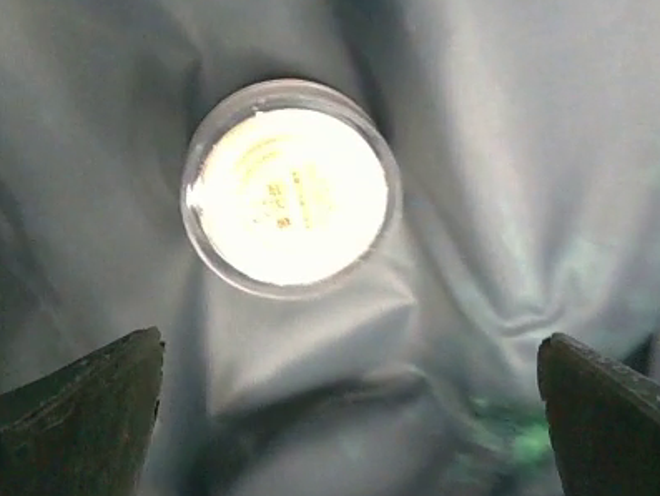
Q1. camera to the spot at <559, 47> distance pls
A1. around 17.3 cm

Q2. camera to the spot at <368, 208> distance pls
A2. around 18.8 cm

Q3. camera to the spot at <359, 117> distance pls
A3. around 18.3 cm

Q4. camera to the spot at <436, 100> distance pls
A4. around 17.8 cm

Q5. camera to the spot at <358, 147> distance pls
A5. around 18.2 cm

Q6. camera to the spot at <97, 120> distance pls
A6. around 17.9 cm

Q7. Determine whether the spot at <610, 332> is located at a distance greater than 10 cm from the camera. Reply YES or NO.
A7. YES

